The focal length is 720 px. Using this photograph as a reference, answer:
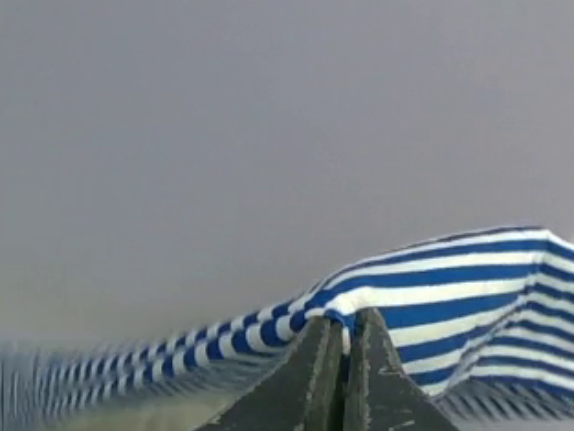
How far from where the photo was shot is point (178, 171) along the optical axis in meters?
0.601

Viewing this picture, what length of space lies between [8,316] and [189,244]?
0.179 m

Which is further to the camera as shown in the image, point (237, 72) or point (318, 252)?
point (318, 252)

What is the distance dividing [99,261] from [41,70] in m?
0.226

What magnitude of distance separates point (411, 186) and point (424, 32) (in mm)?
202

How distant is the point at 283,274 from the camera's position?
781 millimetres

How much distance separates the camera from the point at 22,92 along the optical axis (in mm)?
495

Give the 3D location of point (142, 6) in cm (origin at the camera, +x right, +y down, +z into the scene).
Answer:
(-8.8, -12.9, 46.4)

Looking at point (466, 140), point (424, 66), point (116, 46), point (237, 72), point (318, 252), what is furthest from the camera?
point (318, 252)

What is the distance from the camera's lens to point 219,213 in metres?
0.659

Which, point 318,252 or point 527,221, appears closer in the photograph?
point 318,252

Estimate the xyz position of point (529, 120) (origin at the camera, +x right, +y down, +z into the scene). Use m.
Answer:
(0.235, -0.093, 0.677)

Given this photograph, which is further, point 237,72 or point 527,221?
point 527,221

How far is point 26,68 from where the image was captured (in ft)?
1.579

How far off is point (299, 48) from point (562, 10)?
0.224m

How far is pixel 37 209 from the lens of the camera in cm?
59.2

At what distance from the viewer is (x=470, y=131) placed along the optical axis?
66.7cm

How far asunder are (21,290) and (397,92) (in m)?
0.375

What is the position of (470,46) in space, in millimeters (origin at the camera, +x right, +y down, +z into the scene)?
(150, -137, 574)

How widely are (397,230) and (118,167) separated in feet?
1.055

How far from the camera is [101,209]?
61.2 centimetres

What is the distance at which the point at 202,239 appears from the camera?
2.242ft

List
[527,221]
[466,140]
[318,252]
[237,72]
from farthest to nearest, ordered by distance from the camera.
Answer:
[527,221] > [318,252] > [466,140] > [237,72]
